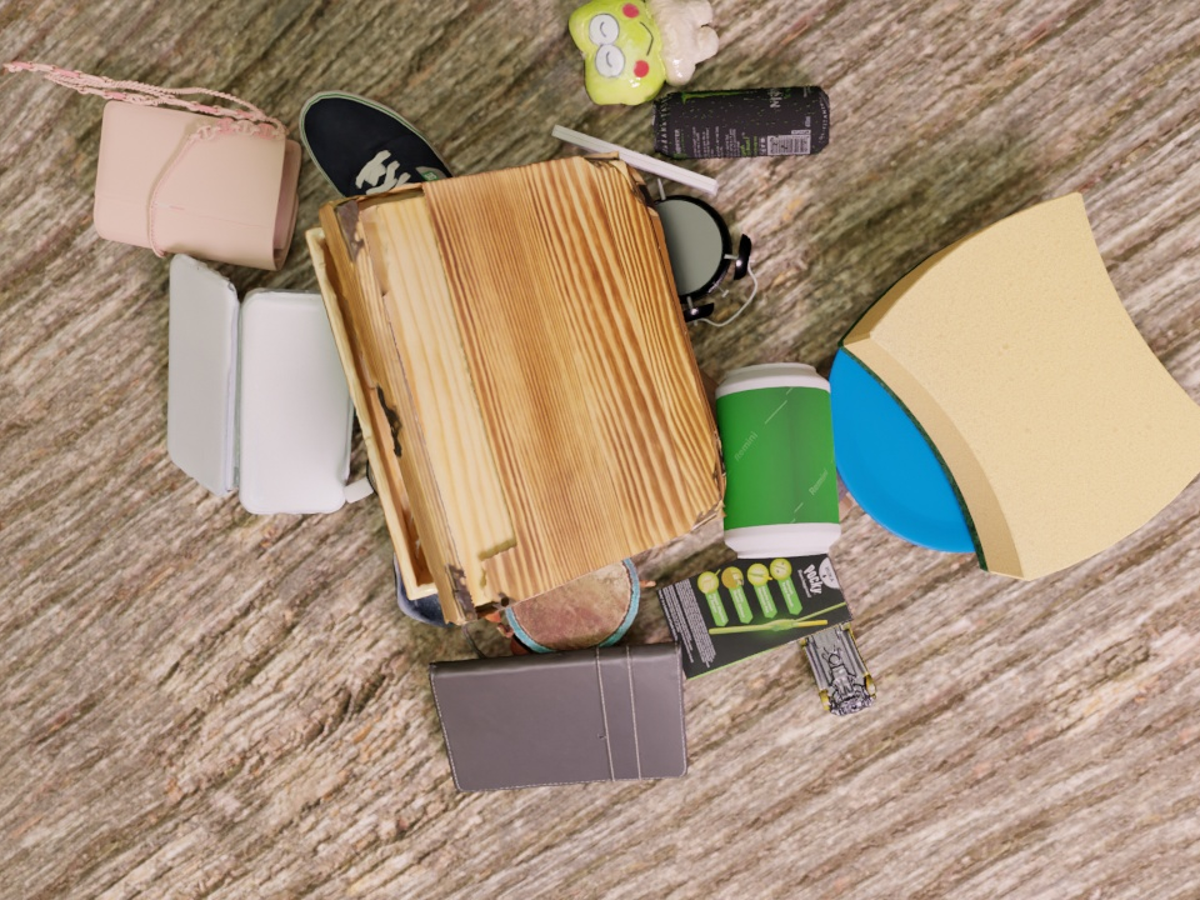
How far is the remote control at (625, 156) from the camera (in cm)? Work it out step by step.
Opposite edges: (553, 129), (718, 190)
Physical size across the view ≈ 14.2 cm
Size in the image = √((718 − 553)² + (190 − 129)²) = 176 px
Focal length ≈ 1150 px
Depth = focal length × physical size ÷ size in the image = 1150 × 14.2 ÷ 176 = 92.8 cm
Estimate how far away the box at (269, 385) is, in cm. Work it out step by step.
Opposite edges: (269, 291), (269, 514)
Physical size across the view ≈ 18.8 cm
Size in the image = 514 − 291 = 223 px
Depth = focal length × physical size ÷ size in the image = 1150 × 18.8 ÷ 223 = 97.0 cm
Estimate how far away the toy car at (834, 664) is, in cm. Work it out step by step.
Opposite edges: (822, 630), (856, 713)
Physical size across the view ≈ 7.7 cm
Size in the image = √((856 − 822)² + (713 − 630)²) = 90 px
Depth = focal length × physical size ÷ size in the image = 1150 × 7.7 ÷ 90 = 98.4 cm
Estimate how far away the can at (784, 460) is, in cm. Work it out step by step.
Opposite edges: (771, 363), (786, 558)
Physical size across the view ≈ 14.9 cm
Size in the image = √((786 − 771)² + (558 − 363)²) = 196 px
Depth = focal length × physical size ÷ size in the image = 1150 × 14.9 ÷ 196 = 87.4 cm
